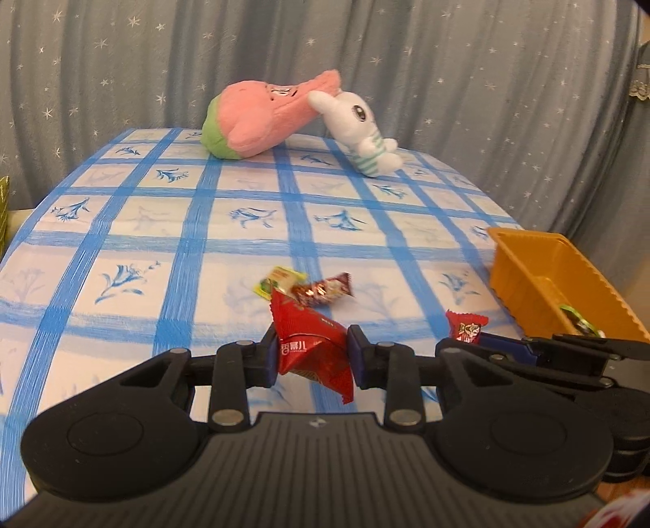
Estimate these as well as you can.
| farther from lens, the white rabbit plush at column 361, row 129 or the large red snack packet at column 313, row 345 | white rabbit plush |
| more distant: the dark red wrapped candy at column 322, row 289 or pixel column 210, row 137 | pixel column 210, row 137 |
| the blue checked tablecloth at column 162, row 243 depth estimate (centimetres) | 27.6 |
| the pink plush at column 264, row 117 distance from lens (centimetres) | 40.3 |
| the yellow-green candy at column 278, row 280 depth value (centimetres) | 25.7 |
